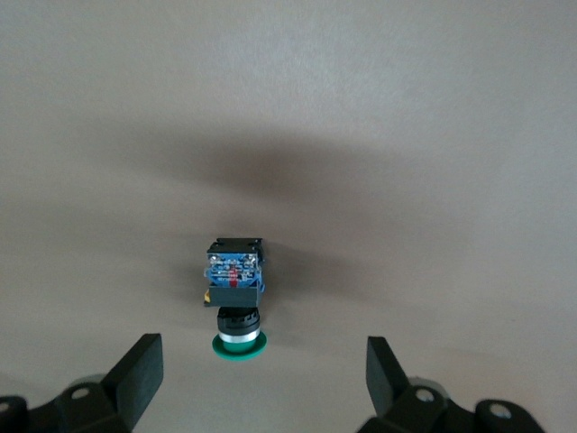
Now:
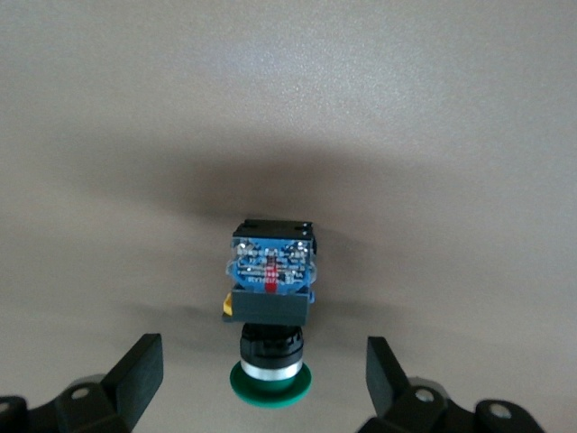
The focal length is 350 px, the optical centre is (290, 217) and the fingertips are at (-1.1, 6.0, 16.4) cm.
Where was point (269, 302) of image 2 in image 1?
[233, 293]
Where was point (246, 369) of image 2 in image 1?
[222, 337]
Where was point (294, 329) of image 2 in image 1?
[251, 309]
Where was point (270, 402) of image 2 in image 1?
[239, 357]
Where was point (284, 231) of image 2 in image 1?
[241, 247]
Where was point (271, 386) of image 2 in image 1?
[239, 346]
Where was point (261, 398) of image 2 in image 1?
[233, 355]
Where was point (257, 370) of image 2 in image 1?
[229, 337]
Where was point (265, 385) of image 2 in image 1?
[235, 346]
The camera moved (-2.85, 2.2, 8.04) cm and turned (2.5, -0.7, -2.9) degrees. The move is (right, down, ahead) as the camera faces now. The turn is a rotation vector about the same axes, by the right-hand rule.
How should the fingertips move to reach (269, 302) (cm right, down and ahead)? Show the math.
In image 1: (233, 293)
Lens distortion: small
With the camera's turn undone = (233, 293) rotated by (-2.5, 0.7, 2.9) degrees = (233, 306)
Shift in x = 233 - 269 = -36 px
Pixels from centre = 233 - 290 = -57 px
Depth = (focal length × move right - pixels from centre × move ahead) / shift = (350 × (-2.85) - (-57) × 8.04) / (-36) = (-997.5 - (-458.28)) / (-36) = -539.22 / (-36) = 15.0 cm
Right of the camera = (x - centre x) × depth / focal length = (269 - 290) × 15.0 / 350 = -0.9 cm
Down from the camera = (y - centre y) × depth / focal length = (302 - 217) × 15.0 / 350 = 3.6 cm
From the fingertips = (right, down, depth) - fingertips = (-0.9, 3.6, 15.0) - (-1.1, 6.0, 16.4) = (0.2, -2.4, -1.4) cm
Between the fingers? no
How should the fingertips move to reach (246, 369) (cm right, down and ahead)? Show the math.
In image 1: (222, 337)
Lens distortion: small
With the camera's turn undone = (222, 337) rotated by (-2.5, 0.7, 2.9) degrees = (219, 350)
Shift in x = 219 - 246 = -27 px
Pixels from centre = 219 - 290 = -71 px
Depth = (focal length × move right - pixels from centre × move ahead) / shift = (350 × (-2.85) - (-71) × 8.04) / (-27) = (-997.5 - (-570.84)) / (-27) = -426.66 / (-27) = 15.8 cm
Right of the camera = (x - centre x) × depth / focal length = (246 - 290) × 15.8 / 350 = -2.0 cm
Down from the camera = (y - centre y) × depth / focal length = (369 - 217) × 15.8 / 350 = 6.9 cm
From the fingertips = (right, down, depth) - fingertips = (-2.0, 6.9, 15.8) - (-1.1, 6.0, 16.4) = (-0.9, 0.9, -0.6) cm
Between the fingers? yes
